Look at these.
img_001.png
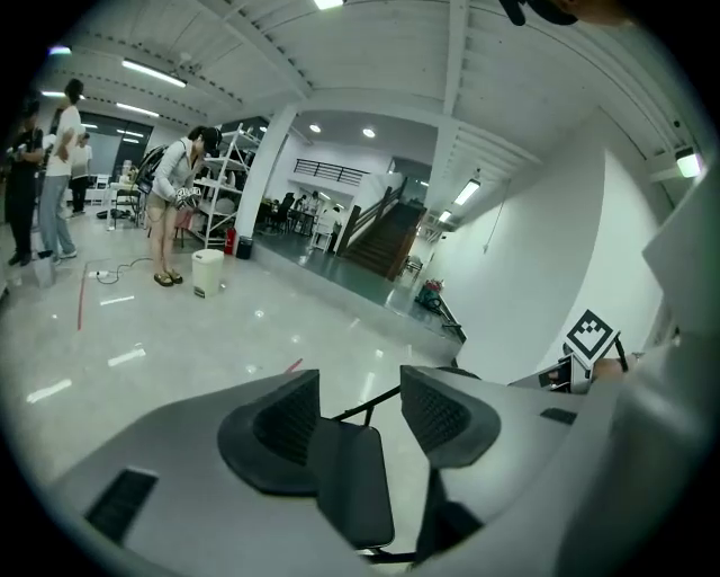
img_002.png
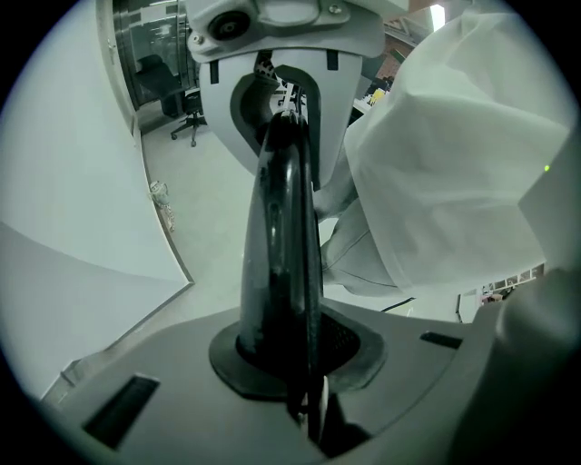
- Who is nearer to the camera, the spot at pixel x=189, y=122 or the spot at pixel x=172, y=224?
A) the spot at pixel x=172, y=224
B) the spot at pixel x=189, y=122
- A
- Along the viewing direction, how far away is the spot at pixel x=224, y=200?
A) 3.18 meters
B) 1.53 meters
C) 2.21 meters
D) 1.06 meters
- D
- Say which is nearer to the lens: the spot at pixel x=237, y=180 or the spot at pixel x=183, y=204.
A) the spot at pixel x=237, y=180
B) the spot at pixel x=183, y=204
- B
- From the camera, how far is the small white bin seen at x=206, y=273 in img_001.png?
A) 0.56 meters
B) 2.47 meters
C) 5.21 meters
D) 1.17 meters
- D
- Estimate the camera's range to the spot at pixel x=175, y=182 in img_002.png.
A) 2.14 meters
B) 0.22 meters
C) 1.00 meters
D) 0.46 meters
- C
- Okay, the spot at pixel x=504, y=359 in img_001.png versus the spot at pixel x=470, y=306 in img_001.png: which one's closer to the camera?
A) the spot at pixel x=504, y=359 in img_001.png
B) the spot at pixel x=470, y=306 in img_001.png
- A
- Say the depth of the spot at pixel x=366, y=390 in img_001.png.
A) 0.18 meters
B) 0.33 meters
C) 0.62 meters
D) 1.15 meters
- D
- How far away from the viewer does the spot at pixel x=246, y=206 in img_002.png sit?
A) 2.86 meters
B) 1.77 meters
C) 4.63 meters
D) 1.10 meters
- D
